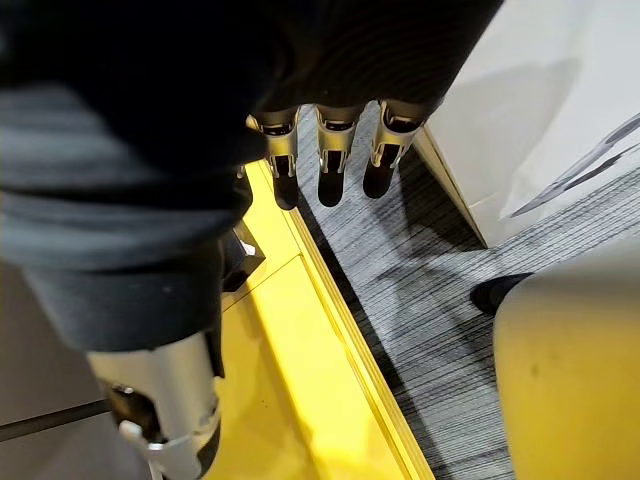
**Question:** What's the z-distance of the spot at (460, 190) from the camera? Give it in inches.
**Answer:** 8.9 in

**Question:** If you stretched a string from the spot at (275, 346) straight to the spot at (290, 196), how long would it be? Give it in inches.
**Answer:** 15.3 in

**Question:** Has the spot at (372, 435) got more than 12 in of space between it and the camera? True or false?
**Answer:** true

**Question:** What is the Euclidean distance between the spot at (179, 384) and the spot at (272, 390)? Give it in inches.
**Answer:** 18.7 in

